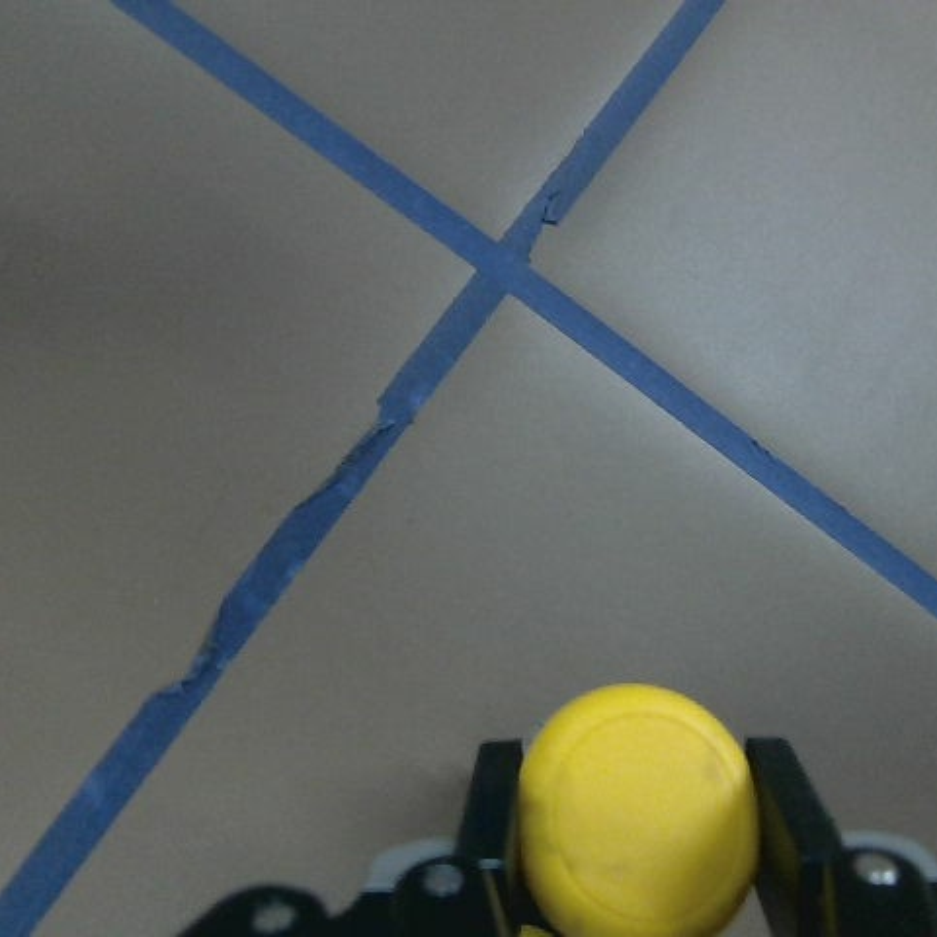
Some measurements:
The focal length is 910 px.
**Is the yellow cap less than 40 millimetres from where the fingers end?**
yes

